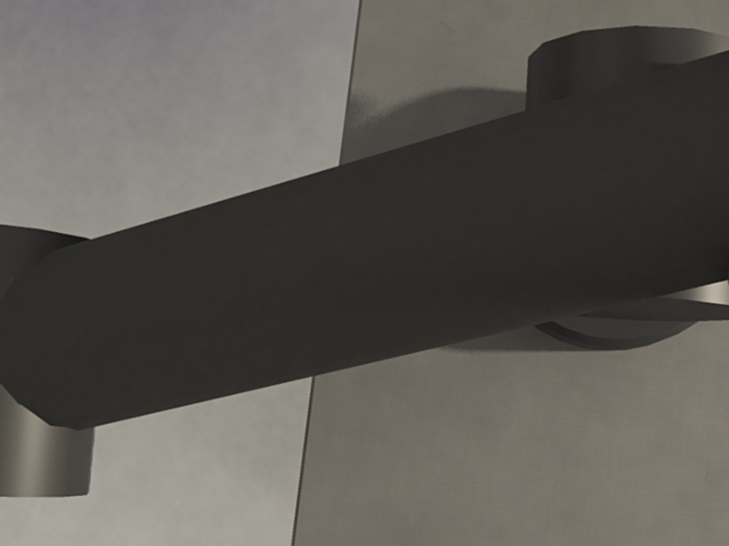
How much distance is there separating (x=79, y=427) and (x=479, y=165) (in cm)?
21.4

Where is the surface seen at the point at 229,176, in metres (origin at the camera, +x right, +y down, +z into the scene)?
(-0.168, -0.120, 1.536)

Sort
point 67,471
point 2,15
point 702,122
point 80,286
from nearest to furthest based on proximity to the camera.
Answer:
point 702,122 < point 80,286 < point 67,471 < point 2,15

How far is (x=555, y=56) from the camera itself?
1.741ft

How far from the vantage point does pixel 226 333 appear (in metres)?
0.472

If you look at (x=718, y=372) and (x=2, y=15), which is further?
(x=2, y=15)

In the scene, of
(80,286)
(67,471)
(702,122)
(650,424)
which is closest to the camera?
(702,122)

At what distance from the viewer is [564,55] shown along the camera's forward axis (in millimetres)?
526

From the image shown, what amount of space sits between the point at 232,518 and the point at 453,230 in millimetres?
1109

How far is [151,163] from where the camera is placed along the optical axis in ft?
5.070

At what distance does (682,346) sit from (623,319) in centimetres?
5.0

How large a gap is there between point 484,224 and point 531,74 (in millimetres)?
144

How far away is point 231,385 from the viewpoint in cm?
49.4

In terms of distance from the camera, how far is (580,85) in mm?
516

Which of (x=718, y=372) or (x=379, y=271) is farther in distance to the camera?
(x=718, y=372)

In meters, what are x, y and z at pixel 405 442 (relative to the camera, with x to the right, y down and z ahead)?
(0.021, 0.089, 0.651)

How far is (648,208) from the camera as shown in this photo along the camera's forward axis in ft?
1.353

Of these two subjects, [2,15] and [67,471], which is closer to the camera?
[67,471]

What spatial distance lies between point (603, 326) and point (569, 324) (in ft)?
0.055

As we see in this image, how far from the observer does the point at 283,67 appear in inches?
60.98

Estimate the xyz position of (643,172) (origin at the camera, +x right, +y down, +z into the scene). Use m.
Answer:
(0.093, -0.033, 0.412)

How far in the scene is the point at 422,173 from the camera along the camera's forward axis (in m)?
0.447

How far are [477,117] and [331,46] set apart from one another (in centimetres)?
90.6
